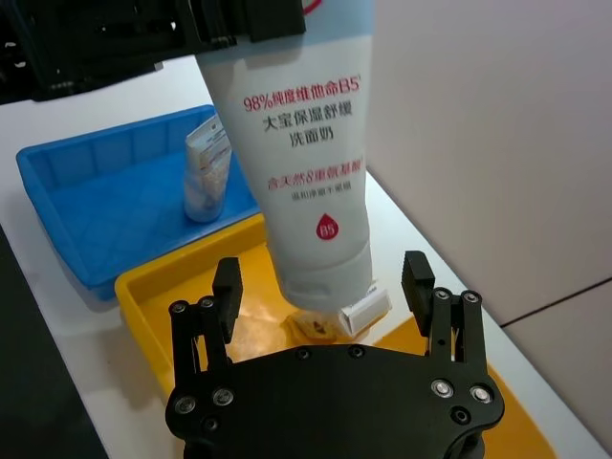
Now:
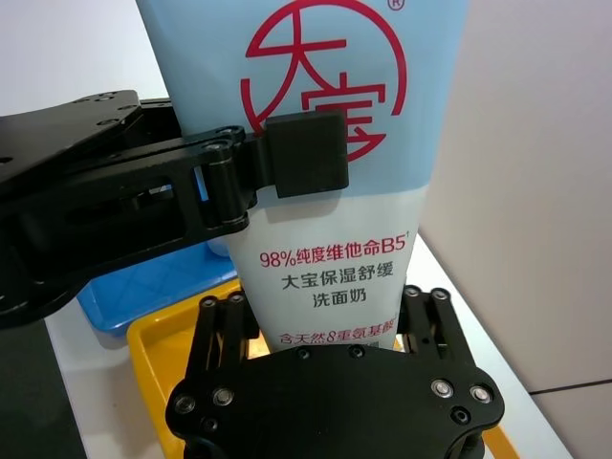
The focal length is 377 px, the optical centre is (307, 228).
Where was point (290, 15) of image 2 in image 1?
out of view
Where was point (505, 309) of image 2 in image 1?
[473, 249]
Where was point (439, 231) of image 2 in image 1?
[406, 186]
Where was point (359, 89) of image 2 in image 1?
out of view
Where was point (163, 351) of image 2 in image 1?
[152, 310]
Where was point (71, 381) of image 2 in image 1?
[63, 343]
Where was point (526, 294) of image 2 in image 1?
[490, 230]
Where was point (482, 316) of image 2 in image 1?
[453, 259]
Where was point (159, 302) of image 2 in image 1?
[144, 257]
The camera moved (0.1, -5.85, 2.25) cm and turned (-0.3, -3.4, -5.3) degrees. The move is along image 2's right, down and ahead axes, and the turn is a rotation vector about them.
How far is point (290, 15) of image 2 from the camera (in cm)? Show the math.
In image 1: out of view, so can't triangulate
Depth ≈ 7.4 cm
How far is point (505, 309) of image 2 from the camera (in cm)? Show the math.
In image 1: (473, 249)
Lens distortion: small
Without the rotation = (473, 249) rotated by (0.3, 3.4, 5.3) degrees = (498, 264)
Shift in y = 264 - 309 = -45 px
Pixels from centre = 264 - 228 = 36 px
Depth = (focal length × move down - pixels from centre × move ahead) / shift = (377 × (-5.85) - 36 × 2.25) / (-45) = (-2205.45 - 81) / (-45) = -2286.45 / (-45) = 50.8 cm
